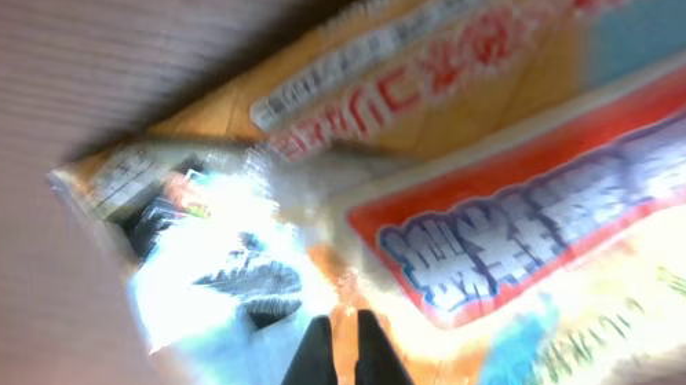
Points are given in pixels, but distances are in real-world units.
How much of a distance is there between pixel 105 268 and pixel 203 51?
78mm

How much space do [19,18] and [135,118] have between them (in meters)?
0.033

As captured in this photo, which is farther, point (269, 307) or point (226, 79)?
point (269, 307)

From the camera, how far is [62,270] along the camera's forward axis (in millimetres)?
138

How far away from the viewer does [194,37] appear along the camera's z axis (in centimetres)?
10.2

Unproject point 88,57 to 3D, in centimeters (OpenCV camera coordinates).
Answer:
(-6.1, -3.3, 10.5)

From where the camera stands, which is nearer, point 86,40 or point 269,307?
point 86,40

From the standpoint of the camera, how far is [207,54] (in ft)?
0.340

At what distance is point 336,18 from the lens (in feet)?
0.326

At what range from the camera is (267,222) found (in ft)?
0.395

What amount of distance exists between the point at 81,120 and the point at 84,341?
0.085 m

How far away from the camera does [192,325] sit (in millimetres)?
131

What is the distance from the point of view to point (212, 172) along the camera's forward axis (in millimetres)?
113

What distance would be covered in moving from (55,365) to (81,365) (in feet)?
0.035

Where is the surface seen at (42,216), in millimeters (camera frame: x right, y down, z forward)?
(-88, 7, 128)

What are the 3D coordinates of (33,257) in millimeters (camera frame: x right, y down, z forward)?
(-96, 20, 136)

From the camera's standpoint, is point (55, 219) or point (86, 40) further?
point (55, 219)

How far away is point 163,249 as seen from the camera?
0.122 meters

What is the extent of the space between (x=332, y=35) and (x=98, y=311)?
118 mm

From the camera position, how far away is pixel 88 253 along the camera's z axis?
0.441 ft
